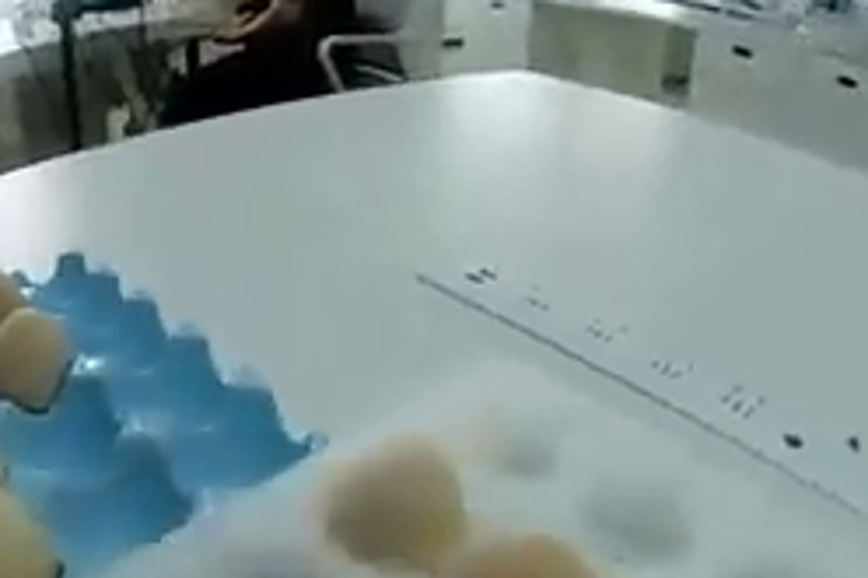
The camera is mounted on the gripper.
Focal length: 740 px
Which direction in the image, down or up, should the power strip be moved toward the tan egg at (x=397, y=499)?
down
Toward the blue egg tray at (x=148, y=436), how far does the power strip at (x=726, y=408) need to go in each camera direction: left/right, up/down, forward/back?
9.0 in left / 0.3 in down / 3.6 in back
Which horizontal direction in the frame leads the power strip to the tan egg?
left
Based on the image, is the tan egg more than 1.1 in across?
yep
If the power strip stays put, does the tan egg need a nudge closer to the camera or farther from the camera to meet it?
farther
